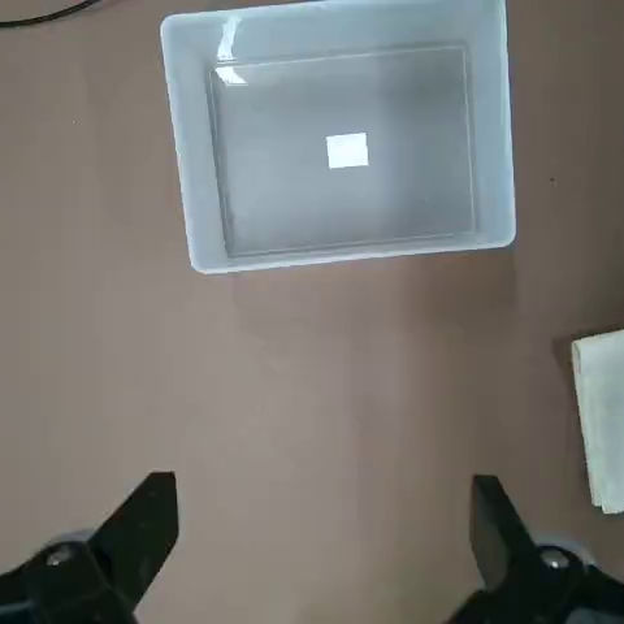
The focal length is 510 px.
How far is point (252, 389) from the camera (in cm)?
61.9
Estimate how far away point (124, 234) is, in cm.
59.2
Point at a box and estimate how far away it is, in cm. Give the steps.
Pixel: (341, 254)
Opposite edges: (176, 146), (509, 115)
Apparent size = √((509 - 176)² + (146 - 115)²) = 334 px
Real size ≈ 32.8 cm
Depth = focal length · real size / apparent size = 510 · 32.8 / 334 = 50.1 cm
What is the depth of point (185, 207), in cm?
49.6
